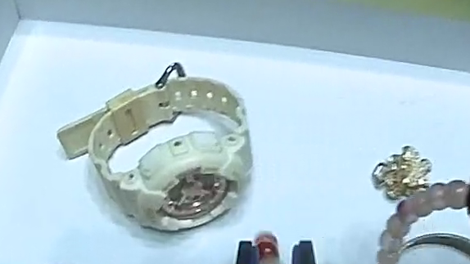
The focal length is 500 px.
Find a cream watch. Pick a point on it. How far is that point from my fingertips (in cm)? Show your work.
Where the fingertips would meet: pixel (270, 258), depth ~ 13.1 cm
Cream watch: pixel (187, 182), depth ~ 17.3 cm
Forward = object depth - fingertip depth = 17.3 - 13.1 = 4.2 cm
Right of the fingertips ~ -2.9 cm
Down from the fingertips ~ -1.5 cm
Straight-line distance = sqrt(forward**2 + right**2 + down**2) = sqrt(4.2**2 + (-2.9)**2 + (-1.5)**2) = 5.3 cm
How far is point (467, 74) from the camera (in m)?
0.262
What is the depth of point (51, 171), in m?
0.199
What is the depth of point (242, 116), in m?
0.189
